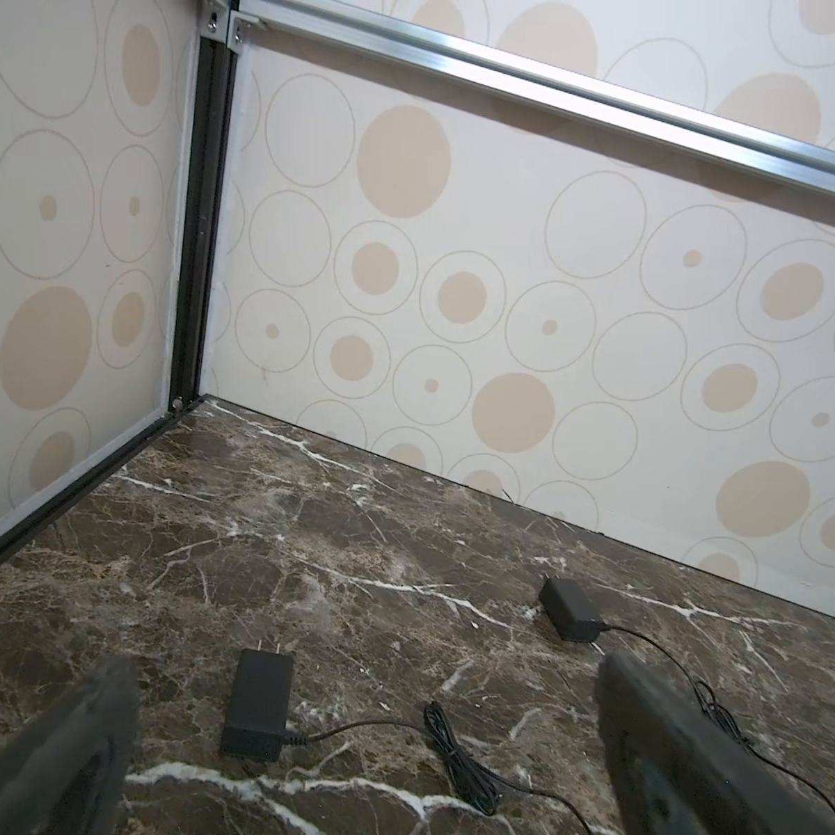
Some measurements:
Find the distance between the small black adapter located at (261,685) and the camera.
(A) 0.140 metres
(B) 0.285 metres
B
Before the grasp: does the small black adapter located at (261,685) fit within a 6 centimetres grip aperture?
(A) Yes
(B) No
A
